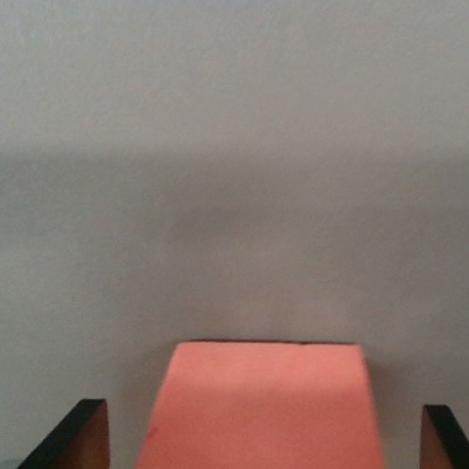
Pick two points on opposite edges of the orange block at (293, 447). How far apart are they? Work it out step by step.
Physical size ≈ 6.3 cm
Edges: (141, 447), (381, 447)
Size in the image = 381 - 141 = 240 px
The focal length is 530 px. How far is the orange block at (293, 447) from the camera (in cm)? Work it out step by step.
Depth = focal length · physical size / size in the image = 530 · 6.3 / 240 = 13.9 cm
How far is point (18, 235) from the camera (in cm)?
17.3
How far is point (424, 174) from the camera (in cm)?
16.9
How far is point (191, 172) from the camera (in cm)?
16.7
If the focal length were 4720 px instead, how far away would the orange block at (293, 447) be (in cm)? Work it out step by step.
Depth = focal length · physical size / size in the image = 4720 · 6.3 / 240 = 123.9 cm
